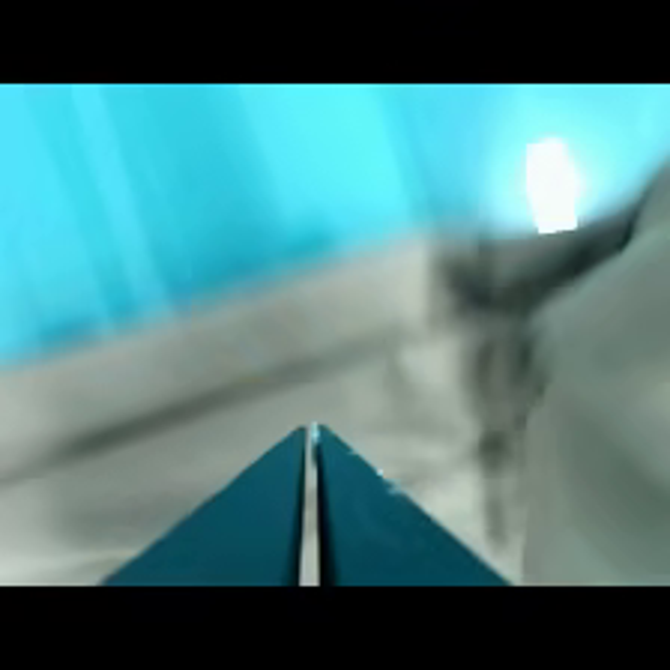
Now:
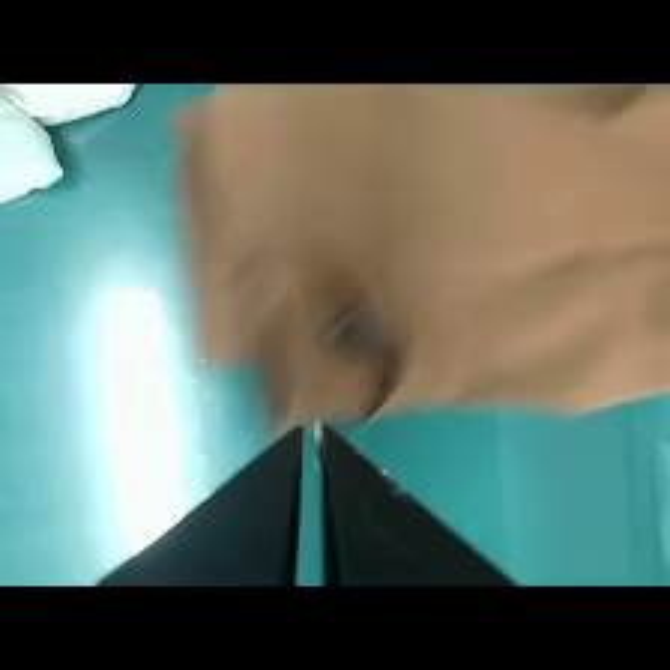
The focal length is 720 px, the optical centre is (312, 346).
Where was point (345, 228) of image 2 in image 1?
out of view
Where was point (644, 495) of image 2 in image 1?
out of view
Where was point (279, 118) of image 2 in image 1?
out of view
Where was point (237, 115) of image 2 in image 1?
out of view
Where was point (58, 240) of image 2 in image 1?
out of view
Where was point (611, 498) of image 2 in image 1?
out of view
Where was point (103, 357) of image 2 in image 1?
out of view
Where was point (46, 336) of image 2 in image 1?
out of view
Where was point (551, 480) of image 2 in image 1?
out of view
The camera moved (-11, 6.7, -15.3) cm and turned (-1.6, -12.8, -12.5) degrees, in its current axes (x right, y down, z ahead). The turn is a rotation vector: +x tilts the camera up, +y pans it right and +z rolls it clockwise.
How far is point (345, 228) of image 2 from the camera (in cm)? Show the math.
Same point in image 1: out of view, so can't triangulate
Depth by eye: about 43.1 cm
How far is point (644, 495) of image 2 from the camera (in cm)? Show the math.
Same point in image 1: out of view, so can't triangulate
Depth by eye: about 45.8 cm
